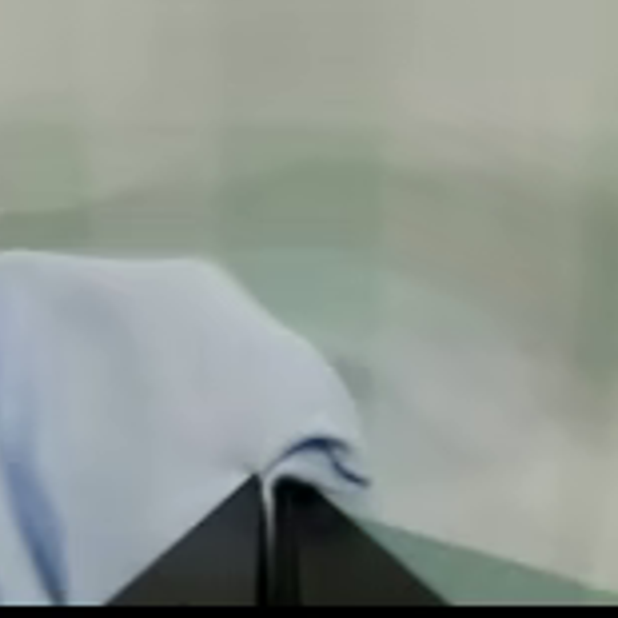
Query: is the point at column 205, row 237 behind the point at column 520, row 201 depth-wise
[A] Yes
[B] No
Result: A
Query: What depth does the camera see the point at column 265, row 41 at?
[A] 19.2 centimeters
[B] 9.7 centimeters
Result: A
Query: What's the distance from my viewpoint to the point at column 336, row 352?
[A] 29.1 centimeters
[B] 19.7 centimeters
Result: B
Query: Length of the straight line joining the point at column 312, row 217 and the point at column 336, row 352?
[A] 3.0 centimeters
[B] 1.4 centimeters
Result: A
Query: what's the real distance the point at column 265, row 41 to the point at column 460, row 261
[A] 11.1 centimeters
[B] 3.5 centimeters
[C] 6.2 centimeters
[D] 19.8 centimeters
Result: C
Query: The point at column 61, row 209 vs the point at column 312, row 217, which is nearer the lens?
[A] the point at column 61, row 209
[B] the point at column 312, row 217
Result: B
